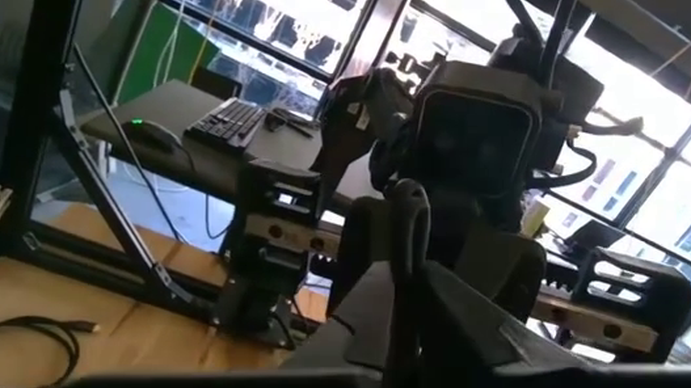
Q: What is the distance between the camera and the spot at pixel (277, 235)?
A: 19.6 cm
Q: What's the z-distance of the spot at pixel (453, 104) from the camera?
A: 17.9 cm
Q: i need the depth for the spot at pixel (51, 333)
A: 54.5 cm
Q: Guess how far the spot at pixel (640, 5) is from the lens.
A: 337.9 cm
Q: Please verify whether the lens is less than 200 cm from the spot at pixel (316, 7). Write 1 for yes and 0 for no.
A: 0
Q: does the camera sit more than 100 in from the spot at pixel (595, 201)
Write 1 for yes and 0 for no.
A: 1
